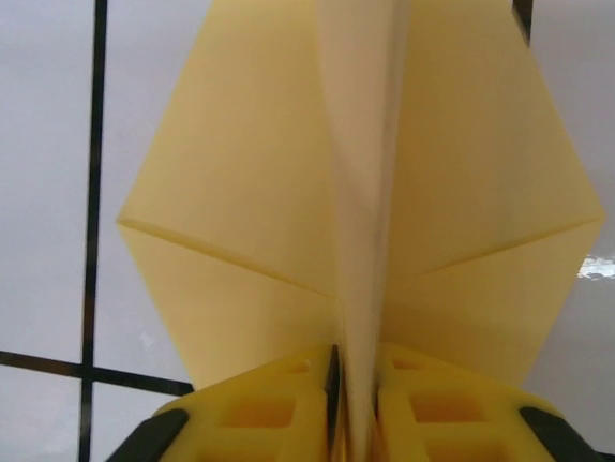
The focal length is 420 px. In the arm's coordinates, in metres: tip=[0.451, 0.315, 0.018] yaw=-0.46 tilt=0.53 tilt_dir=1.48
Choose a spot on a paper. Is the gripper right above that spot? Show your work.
Paper: at (360, 143)
Where the gripper would land: (351, 365)
Error right in the picture: about 0.004 m
Error up in the picture: about 0.049 m
Picture right, in the arm's axes = (cos(yaw), sin(yaw)) = (cos(-0.46), sin(-0.46)) = (0.896, -0.444)
Picture up, in the arm's axes = (-sin(yaw), cos(yaw)) = (0.444, 0.896)
Move = error right * picture right + error up * picture up = 0.004 * (0.896, -0.444) + 0.049 * (0.444, 0.896) = (0.025, 0.042) m
New position = tip + move = (0.451, 0.315) + (0.025, 0.042) = (0.476, 0.357) m
Length of the move = sqrt(0.025^2 + 0.042^2) = 0.049 m
Lined up (within 0.02 m)? 0.049 >= 0.02, so no
